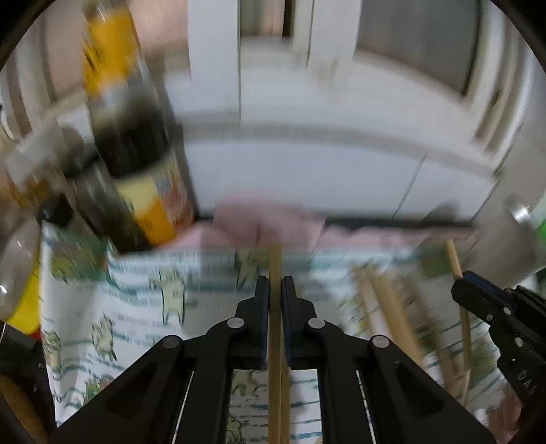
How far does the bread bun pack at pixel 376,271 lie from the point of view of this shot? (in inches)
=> no bread bun pack in view
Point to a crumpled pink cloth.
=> 269,221
